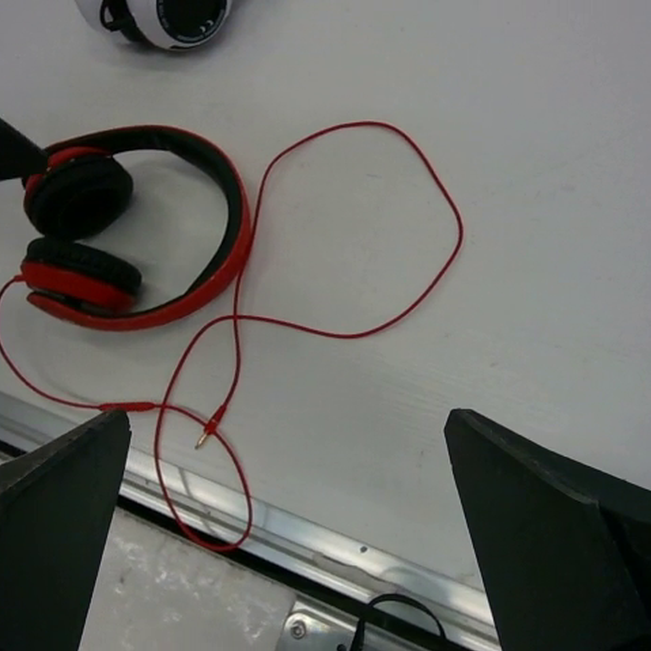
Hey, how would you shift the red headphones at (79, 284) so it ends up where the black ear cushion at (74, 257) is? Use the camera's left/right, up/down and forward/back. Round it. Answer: Left: 0 centimeters; up: 2 centimeters; back: 0 centimeters
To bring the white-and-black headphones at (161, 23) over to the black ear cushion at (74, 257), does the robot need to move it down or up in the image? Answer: Down
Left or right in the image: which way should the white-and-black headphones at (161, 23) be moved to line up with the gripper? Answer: Right
